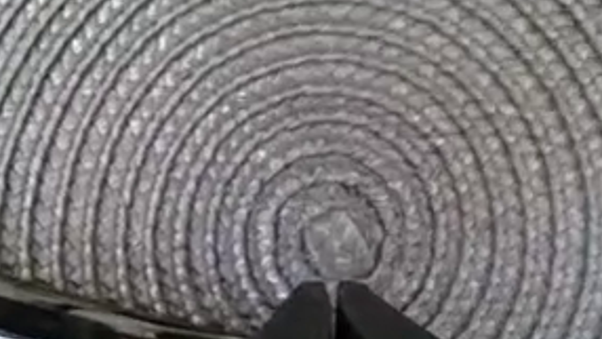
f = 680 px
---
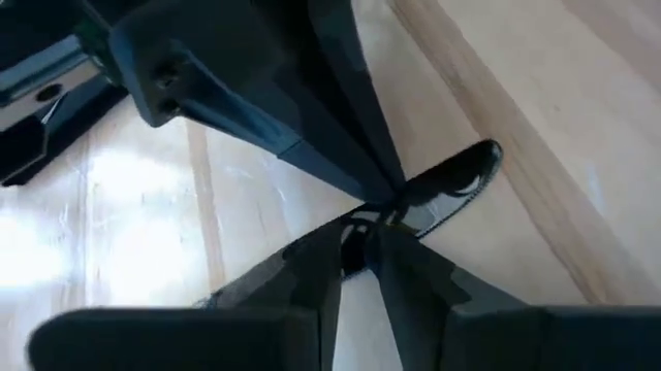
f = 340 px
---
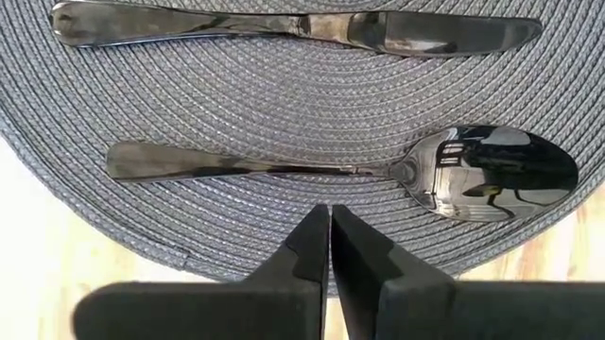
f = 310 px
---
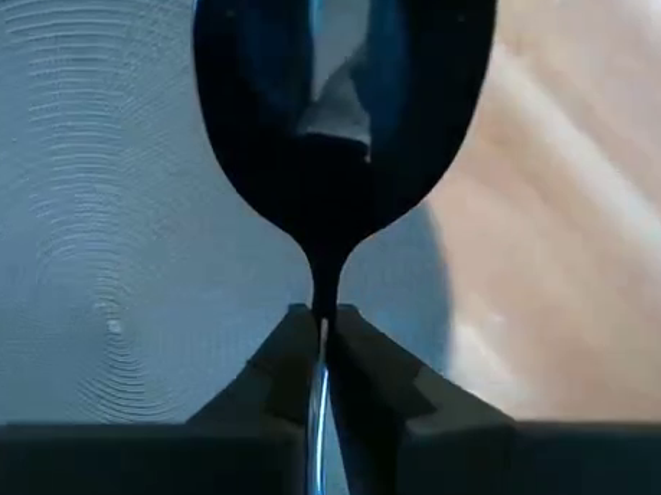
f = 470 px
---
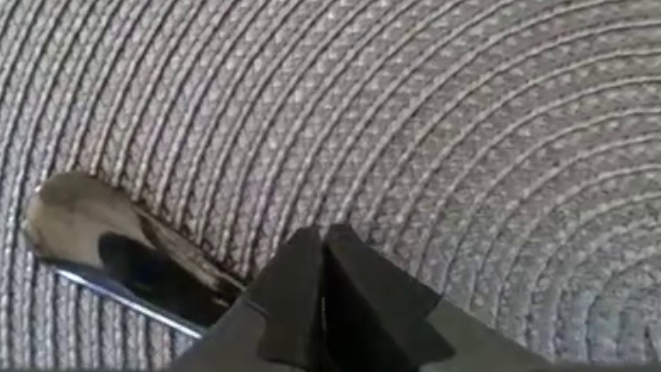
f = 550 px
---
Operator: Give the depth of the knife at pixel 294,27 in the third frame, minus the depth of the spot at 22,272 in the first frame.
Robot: 2.4 centimeters.
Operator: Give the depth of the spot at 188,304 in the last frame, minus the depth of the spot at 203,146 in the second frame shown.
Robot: -5.0 centimeters.
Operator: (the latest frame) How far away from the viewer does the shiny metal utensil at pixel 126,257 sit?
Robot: About 10.2 centimeters.
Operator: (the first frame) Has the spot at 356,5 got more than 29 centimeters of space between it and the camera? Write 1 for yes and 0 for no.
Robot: 0
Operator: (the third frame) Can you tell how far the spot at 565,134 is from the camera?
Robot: About 15.0 centimeters.
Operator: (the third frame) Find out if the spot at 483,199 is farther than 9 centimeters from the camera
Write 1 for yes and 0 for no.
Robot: 1
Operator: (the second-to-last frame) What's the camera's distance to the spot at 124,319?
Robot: About 26.1 centimeters.
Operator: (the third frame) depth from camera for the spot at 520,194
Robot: About 12.5 centimeters.
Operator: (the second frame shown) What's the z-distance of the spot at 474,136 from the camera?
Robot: About 9.3 centimeters.
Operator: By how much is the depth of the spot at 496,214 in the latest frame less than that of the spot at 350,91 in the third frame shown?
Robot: 3.4 centimeters.
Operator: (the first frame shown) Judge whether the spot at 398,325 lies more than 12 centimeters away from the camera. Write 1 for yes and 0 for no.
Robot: 0
